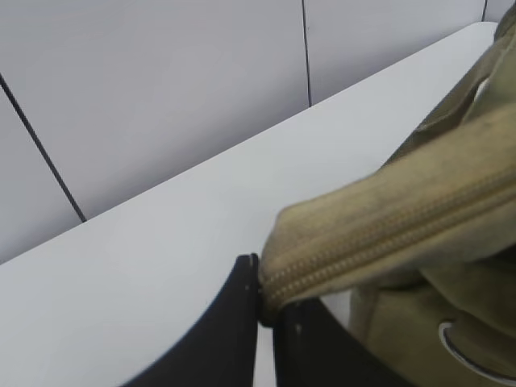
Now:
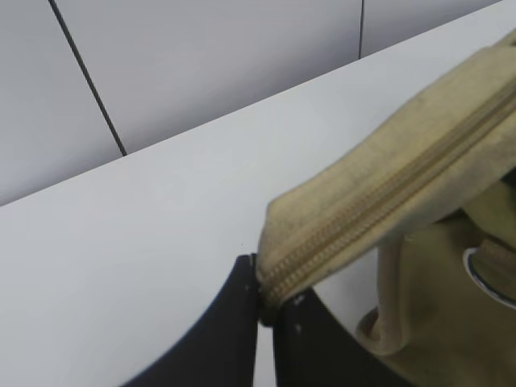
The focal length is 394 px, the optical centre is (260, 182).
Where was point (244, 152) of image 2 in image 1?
[204, 207]
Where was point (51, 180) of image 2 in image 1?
[5, 254]
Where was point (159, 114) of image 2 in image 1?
[116, 176]
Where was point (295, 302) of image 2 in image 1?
on the gripper
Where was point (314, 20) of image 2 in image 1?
[263, 75]
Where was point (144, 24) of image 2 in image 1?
[95, 92]
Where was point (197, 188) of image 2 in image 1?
[158, 248]
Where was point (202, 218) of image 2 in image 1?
[164, 280]
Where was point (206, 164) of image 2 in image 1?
[167, 222]
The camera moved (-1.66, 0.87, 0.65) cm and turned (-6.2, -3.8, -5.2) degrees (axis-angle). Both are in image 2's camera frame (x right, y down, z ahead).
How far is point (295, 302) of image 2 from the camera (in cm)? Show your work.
In image 1: it moves with the camera, so can't triangulate
Depth: about 9.0 cm
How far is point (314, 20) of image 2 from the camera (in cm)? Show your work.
In image 1: (263, 75)
Lens distortion: small
With the camera's turn undone = (263, 75) rotated by (6.2, 3.8, 5.2) degrees = (302, 29)
Parallax in x = 302 - 314 = -12 px
Pixels from centre = 302 - 260 = 42 px
Depth = (focal length * move right - pixels from centre * move ahead) / parallax = (394 * (-1.66) - 42 * 0.65) / (-12) = (-654.04 - 27.3) / (-12) = -681.34 / (-12) = 56.8 cm
